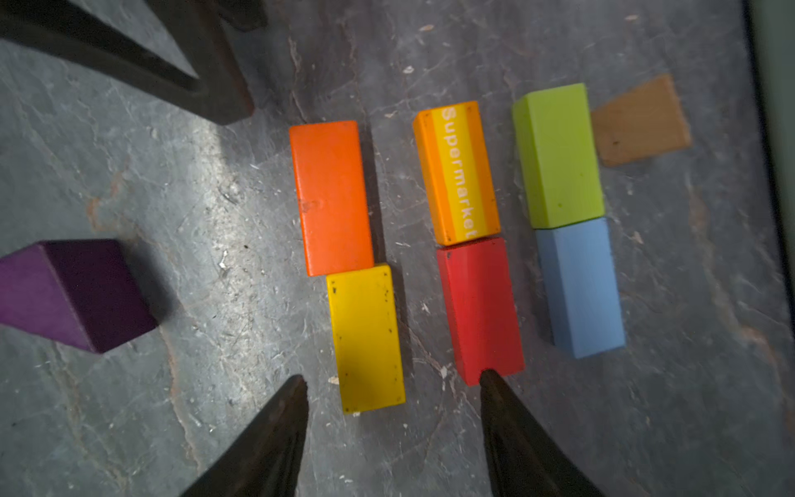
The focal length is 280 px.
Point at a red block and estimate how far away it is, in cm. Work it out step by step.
Pixel: (480, 310)
Opposite edges: (447, 317), (515, 305)
Size in pixels = √((515 - 447)² + (317 - 305)²) = 69 px
Actual size ≈ 3.2 cm
Depth = focal length · actual size / size in pixels = 280 · 3.2 / 69 = 13.0 cm
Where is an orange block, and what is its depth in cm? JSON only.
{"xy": [331, 198], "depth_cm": 11.9}
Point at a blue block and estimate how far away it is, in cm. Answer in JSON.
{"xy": [580, 288], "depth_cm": 13.4}
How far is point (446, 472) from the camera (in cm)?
14.3
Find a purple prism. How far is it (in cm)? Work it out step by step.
Pixel: (73, 293)
Opposite edges: (78, 240), (78, 348)
Size in pixels = 348 - 240 = 108 px
Actual size ≈ 3.8 cm
Depth = focal length · actual size / size in pixels = 280 · 3.8 / 108 = 9.9 cm
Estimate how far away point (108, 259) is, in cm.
11.6
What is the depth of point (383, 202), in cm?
13.6
